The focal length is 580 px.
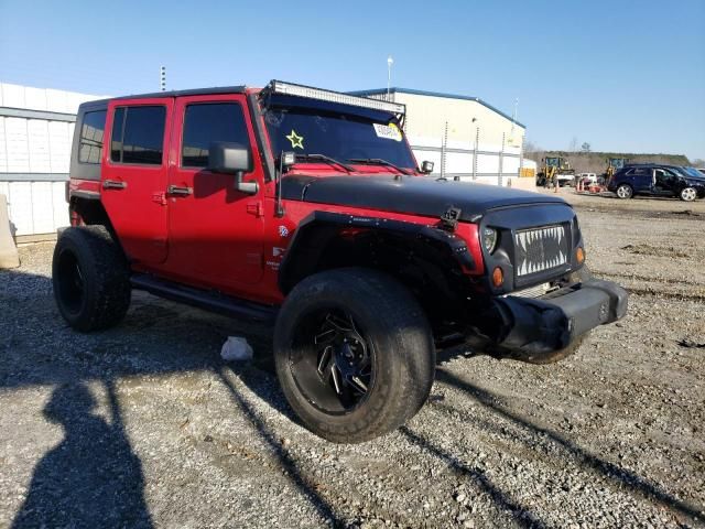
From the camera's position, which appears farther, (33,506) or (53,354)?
(53,354)

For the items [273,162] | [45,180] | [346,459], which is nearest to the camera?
[346,459]

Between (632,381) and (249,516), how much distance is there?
301cm

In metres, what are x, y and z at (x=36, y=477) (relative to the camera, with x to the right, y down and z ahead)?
(-1.57, 1.06, 2.90)

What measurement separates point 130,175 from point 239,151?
67.1 inches

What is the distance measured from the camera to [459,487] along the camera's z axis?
9.37 ft

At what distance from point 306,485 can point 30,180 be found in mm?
9507

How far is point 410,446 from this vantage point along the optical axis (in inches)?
129

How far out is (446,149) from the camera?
21734mm

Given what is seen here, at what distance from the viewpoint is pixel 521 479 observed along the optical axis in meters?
2.93

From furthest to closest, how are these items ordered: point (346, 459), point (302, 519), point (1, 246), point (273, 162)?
point (1, 246) → point (273, 162) → point (346, 459) → point (302, 519)

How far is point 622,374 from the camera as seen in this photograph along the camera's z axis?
4.41 m

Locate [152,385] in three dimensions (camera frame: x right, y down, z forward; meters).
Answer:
(-1.41, 0.85, 4.09)

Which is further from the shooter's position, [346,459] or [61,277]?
[61,277]

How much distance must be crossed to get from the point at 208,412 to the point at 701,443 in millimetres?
2924

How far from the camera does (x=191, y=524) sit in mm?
2541

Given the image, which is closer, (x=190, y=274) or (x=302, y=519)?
(x=302, y=519)

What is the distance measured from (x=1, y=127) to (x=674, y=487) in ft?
35.1

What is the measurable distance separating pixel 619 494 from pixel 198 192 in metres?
3.25

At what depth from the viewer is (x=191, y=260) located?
4.47 m

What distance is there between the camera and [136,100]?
4957mm

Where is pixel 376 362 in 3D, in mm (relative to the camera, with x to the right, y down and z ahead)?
(124, 512, 3055)

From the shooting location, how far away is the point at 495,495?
2.79 meters
